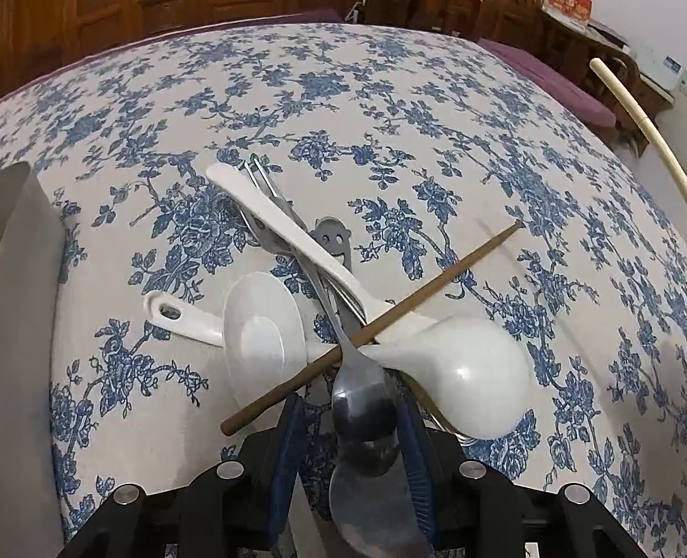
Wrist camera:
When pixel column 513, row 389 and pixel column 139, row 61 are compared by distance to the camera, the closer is pixel column 513, row 389.
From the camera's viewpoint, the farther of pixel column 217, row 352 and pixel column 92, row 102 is pixel column 92, row 102.
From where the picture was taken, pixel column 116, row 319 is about 14 centimeters away.
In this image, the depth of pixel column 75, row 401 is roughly 12 centimeters.
